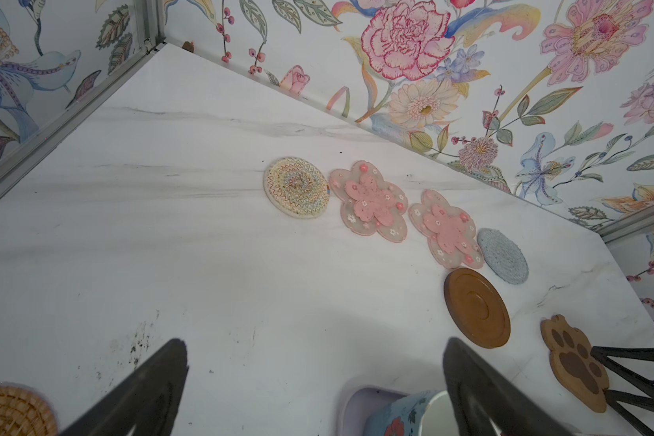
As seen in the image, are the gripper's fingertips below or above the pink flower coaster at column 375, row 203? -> Below
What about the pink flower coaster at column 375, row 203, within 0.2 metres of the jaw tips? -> No
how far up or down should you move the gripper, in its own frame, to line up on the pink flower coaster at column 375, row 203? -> 0.112 metres down
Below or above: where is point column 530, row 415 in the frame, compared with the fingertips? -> Below
